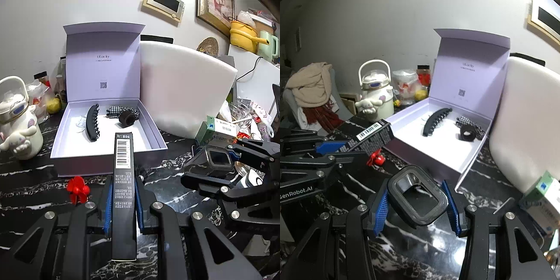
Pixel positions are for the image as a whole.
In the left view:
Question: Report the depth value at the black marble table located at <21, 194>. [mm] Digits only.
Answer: 207

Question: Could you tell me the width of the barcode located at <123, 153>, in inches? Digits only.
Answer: 0.5

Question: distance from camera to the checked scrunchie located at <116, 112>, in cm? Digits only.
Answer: 39.2

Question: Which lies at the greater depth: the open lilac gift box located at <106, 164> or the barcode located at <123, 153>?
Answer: open lilac gift box

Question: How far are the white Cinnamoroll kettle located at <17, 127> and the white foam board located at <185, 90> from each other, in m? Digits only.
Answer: 0.396

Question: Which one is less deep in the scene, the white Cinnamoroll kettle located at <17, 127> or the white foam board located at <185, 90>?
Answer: white Cinnamoroll kettle

